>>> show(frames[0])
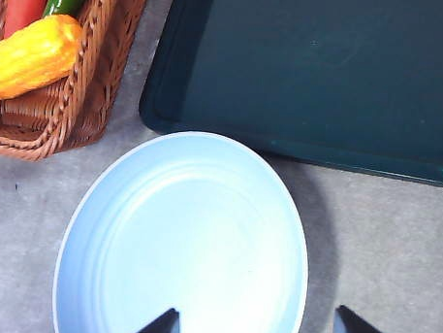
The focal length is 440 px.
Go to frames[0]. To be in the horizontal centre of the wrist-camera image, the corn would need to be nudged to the right.
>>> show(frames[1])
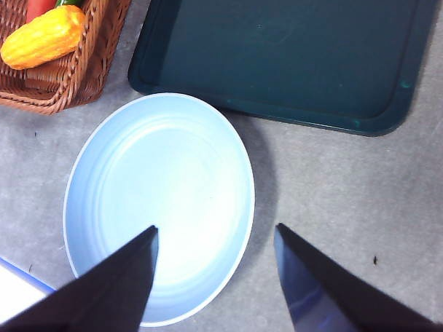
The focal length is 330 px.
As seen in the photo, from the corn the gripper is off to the right.
